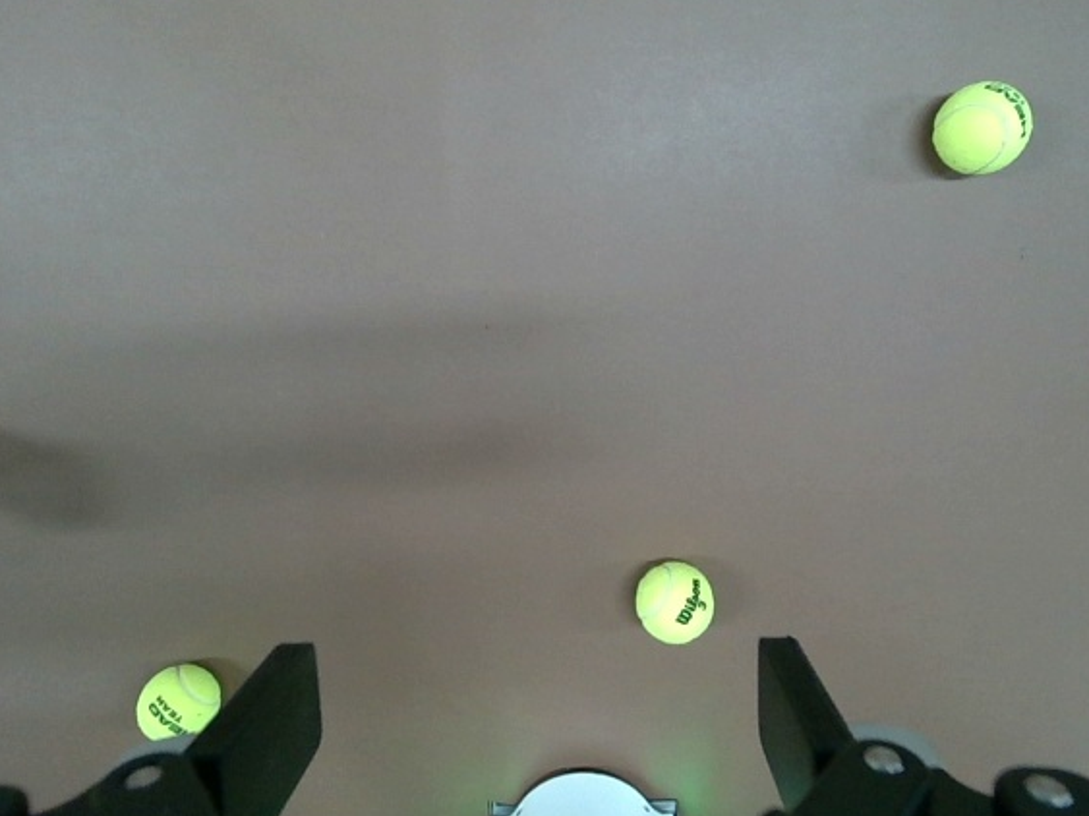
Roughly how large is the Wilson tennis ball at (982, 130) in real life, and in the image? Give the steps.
Physical size: about 6.5 cm
Edge pixels: (982, 82), (982, 173)
Size in the image = 173 - 82 = 91 px
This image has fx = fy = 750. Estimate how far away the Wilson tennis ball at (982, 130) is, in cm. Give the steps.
Depth = focal length * physical size / size in the image = 750 * 6.5 / 91 = 53.6 cm
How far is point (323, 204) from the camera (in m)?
0.609
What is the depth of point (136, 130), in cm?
59.5
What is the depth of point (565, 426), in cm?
65.5
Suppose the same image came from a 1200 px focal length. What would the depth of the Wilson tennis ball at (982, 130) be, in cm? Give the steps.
Depth = focal length * physical size / size in the image = 1200 * 6.5 / 91 = 85.7 cm
